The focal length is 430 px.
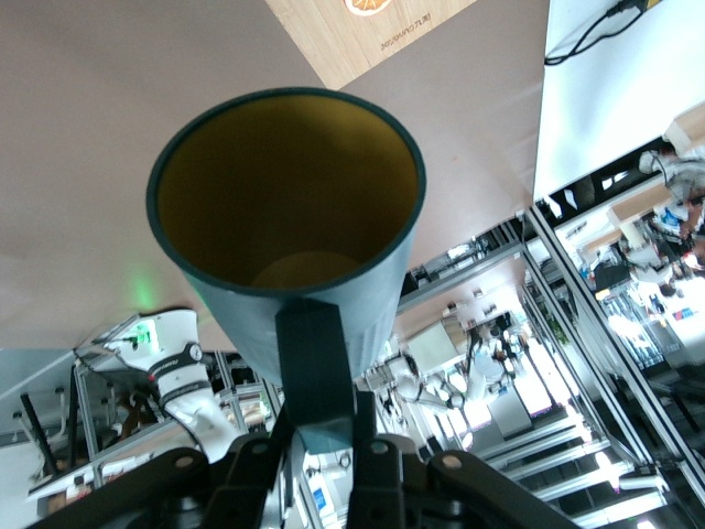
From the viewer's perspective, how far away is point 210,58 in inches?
18.74

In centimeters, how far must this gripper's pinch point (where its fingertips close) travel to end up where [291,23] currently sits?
44.5

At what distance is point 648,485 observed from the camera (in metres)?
1.165

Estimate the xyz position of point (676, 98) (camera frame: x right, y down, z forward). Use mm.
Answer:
(868, -461, 1146)

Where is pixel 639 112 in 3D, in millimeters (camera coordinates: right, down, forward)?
(756, -417, 1128)

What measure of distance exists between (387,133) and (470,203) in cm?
113.4

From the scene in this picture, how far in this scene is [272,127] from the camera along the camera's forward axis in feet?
0.516

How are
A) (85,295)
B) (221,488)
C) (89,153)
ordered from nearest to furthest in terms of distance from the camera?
(221,488) → (89,153) → (85,295)

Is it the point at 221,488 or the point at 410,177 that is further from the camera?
the point at 410,177

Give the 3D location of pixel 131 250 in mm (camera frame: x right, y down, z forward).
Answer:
(-395, -33, 747)

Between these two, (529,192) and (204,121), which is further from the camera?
(529,192)

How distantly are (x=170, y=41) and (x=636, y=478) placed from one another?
1476 mm

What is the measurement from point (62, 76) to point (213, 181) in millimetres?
396

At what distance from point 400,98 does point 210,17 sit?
324mm

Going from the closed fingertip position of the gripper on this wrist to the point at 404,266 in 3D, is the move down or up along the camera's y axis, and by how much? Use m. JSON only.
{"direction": "up", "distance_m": 0.063}

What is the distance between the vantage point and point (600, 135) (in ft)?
3.804

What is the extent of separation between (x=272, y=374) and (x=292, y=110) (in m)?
0.097

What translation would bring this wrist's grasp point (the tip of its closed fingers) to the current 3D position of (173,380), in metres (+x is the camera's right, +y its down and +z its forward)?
(-0.409, 0.194, 0.811)

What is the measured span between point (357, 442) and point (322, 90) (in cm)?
11.4

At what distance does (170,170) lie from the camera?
0.139 metres

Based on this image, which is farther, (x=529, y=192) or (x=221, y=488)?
(x=529, y=192)

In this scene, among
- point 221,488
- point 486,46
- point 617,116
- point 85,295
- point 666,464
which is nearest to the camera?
point 221,488

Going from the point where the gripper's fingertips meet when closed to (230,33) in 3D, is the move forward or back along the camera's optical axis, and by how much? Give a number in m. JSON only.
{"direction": "forward", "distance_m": 0.294}

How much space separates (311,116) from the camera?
0.505ft

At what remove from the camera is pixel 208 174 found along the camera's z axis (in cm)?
15.6

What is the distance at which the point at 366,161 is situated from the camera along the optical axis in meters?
0.159

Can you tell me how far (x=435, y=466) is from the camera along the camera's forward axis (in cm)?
10.8
